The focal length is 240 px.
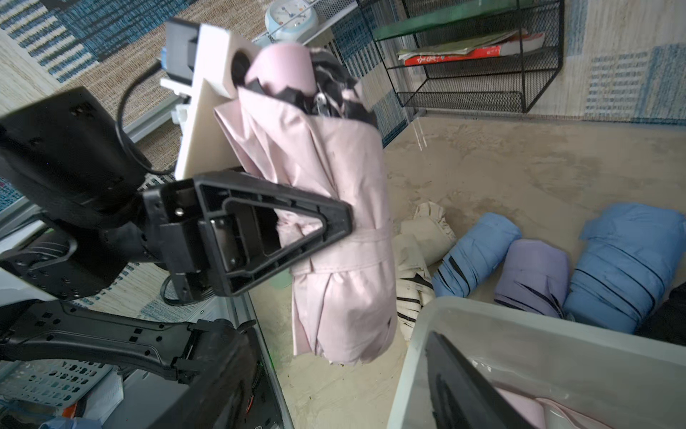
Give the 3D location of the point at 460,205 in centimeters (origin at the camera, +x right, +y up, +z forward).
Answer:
(24.1, 1.3, 47.8)

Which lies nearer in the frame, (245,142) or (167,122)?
(245,142)

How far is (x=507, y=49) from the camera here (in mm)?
386

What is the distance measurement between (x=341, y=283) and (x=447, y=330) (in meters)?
0.155

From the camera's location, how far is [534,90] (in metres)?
0.466

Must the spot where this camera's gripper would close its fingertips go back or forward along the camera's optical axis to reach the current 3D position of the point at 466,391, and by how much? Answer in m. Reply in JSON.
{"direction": "back", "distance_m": 0.028}

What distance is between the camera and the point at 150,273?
59.9 cm

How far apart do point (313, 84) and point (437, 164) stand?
1.753ft

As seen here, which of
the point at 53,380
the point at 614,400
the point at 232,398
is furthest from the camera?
the point at 53,380

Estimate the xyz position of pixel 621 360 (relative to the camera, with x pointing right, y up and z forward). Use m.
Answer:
(0.208, -0.101, 0.177)

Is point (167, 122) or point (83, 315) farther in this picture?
point (167, 122)

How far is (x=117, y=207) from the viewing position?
0.539 feet

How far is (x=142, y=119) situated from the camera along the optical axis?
1.573 feet

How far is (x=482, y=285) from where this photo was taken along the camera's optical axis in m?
0.365

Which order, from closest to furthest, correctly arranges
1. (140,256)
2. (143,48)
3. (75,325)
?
(140,256) < (75,325) < (143,48)

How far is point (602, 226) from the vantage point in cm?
30.4

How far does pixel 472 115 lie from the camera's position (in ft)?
2.141

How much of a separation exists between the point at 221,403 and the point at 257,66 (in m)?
0.130

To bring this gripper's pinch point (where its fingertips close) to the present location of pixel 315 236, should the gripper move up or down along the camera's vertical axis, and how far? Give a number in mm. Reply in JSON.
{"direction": "up", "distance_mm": 39}

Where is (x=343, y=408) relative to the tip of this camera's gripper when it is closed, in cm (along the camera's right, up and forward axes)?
(0.6, -21.1, 25.1)

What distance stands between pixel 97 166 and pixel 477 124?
71.3 centimetres

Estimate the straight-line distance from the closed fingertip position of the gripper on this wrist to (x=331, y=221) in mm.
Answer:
55

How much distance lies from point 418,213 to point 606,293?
24.9cm

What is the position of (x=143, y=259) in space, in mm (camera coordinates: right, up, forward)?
(-149, -33, 183)

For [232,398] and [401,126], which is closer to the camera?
[232,398]

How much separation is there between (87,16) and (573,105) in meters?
0.925

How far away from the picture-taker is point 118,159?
0.150m
